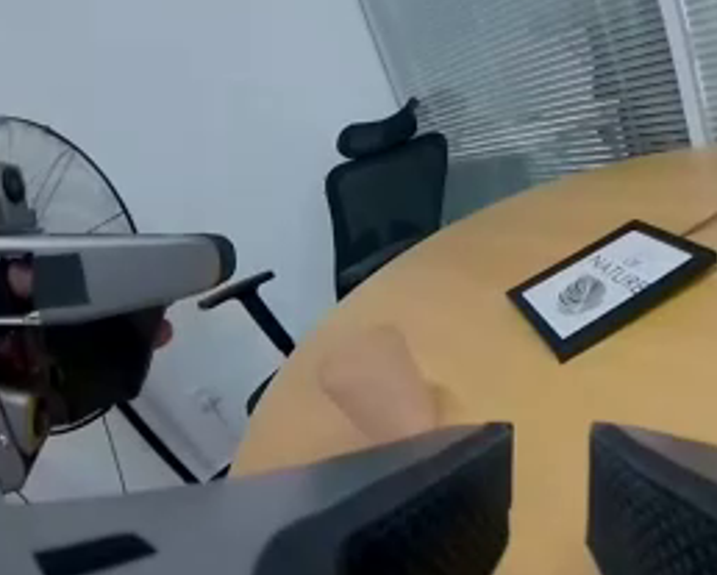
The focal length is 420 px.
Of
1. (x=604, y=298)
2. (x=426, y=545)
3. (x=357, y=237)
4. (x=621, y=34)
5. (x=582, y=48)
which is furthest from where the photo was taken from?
(x=357, y=237)

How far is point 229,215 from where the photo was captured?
5.171 feet

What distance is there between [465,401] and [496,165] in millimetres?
1052

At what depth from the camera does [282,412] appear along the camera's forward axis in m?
0.540

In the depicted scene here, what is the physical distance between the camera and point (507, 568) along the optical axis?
0.235 metres

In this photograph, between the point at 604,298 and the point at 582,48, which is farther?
the point at 582,48

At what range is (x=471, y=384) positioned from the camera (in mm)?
405

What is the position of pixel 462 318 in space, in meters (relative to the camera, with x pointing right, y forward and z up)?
(0.126, 0.520, -0.040)

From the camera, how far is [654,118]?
69.4cm

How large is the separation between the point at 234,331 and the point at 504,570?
1570mm

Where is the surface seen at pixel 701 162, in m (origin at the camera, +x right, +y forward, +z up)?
(0.588, 0.544, 0.216)

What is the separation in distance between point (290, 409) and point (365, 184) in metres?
1.055

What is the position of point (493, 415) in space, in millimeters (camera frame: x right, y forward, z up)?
(110, 355, -115)

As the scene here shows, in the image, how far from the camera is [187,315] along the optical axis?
1639mm

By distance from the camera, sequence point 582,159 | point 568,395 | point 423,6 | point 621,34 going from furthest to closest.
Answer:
point 423,6 → point 582,159 → point 621,34 → point 568,395

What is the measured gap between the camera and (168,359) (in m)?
1.654

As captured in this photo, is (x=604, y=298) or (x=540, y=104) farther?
(x=540, y=104)

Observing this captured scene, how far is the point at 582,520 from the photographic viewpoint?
0.747 ft

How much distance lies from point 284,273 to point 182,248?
151.0 cm

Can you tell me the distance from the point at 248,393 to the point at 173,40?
129.9 cm

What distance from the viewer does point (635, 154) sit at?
0.790m

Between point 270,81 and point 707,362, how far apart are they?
1.576m

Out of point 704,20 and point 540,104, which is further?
point 540,104
